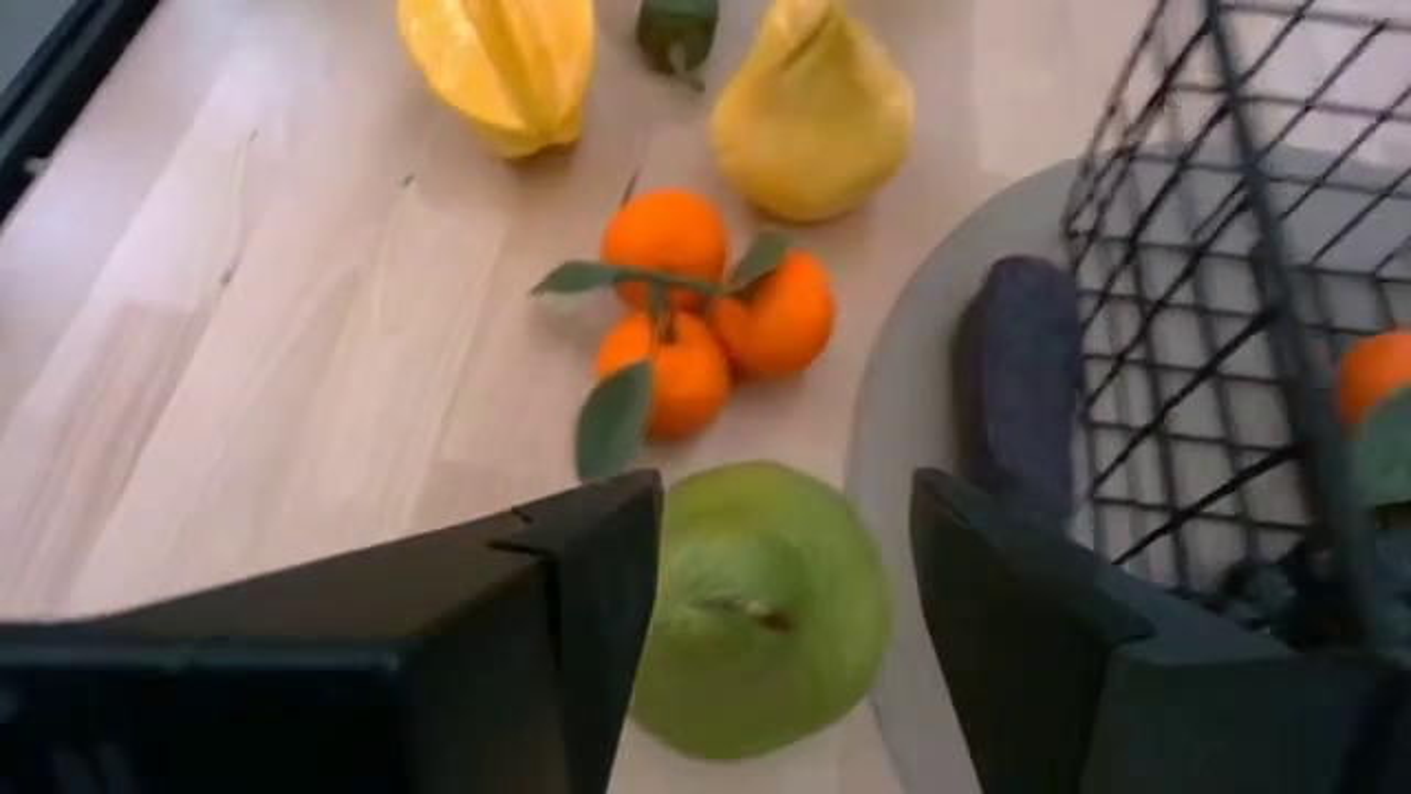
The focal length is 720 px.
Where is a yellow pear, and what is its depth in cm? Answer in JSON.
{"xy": [816, 109], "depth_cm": 24.0}
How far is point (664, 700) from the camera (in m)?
0.155
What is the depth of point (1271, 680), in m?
0.044
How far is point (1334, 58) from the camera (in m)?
0.351
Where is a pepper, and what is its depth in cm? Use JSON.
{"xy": [669, 47], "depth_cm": 30.7}
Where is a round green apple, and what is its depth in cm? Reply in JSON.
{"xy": [772, 618], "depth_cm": 14.6}
